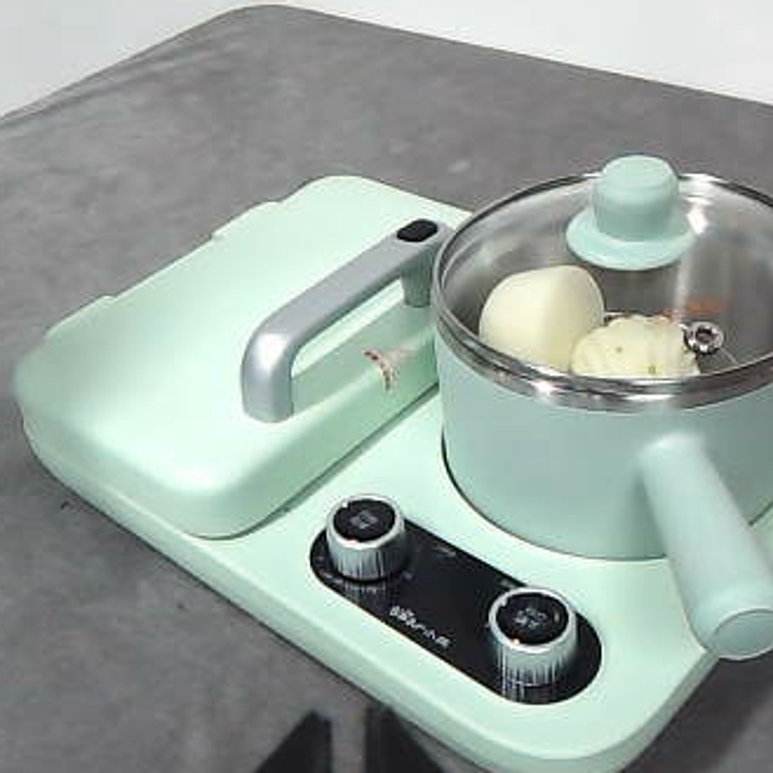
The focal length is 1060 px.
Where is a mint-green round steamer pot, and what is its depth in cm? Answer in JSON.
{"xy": [588, 466], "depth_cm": 40.3}
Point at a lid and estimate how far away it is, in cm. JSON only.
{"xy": [703, 250], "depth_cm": 44.2}
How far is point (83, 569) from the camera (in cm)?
54.0
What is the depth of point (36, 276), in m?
0.763
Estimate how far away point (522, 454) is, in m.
0.417
